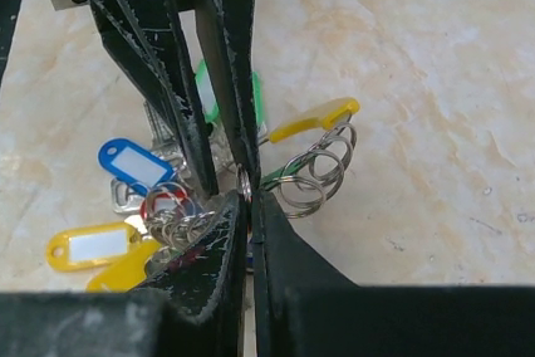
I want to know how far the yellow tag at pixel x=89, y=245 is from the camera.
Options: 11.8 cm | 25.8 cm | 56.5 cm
25.8 cm
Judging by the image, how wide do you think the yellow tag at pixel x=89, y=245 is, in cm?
2.1 cm
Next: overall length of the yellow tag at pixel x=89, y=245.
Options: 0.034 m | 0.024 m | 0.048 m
0.048 m
